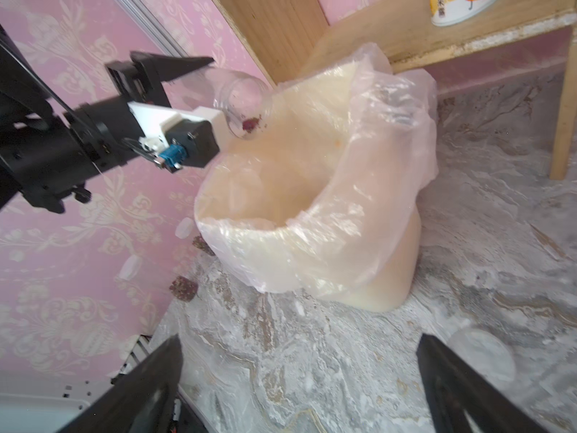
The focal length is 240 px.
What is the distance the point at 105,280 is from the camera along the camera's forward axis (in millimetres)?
684

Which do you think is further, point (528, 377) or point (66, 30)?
point (66, 30)

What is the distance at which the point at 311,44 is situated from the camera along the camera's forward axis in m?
0.486

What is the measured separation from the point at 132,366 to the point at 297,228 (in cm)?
77.8

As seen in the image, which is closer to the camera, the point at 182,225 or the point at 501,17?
the point at 501,17

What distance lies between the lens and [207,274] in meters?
0.699

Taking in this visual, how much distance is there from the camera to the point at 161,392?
85 millimetres

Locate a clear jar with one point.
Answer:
(243,104)

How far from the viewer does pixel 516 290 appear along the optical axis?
11.29 inches

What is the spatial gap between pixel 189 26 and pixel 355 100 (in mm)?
695

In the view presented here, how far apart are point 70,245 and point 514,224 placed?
91.0cm

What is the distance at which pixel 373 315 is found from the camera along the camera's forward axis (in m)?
0.374

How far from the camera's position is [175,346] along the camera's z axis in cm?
9.5

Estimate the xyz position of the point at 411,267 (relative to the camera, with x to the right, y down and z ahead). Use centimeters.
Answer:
(17.9, 6.8, 34.5)

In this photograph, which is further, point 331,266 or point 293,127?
point 293,127

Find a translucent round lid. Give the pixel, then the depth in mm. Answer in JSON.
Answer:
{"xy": [481, 356], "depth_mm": 278}

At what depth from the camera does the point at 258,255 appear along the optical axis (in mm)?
210

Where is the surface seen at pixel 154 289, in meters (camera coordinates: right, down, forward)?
(-0.412, 0.211, 0.773)

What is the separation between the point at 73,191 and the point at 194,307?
48.5cm

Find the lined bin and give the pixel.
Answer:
(382, 280)
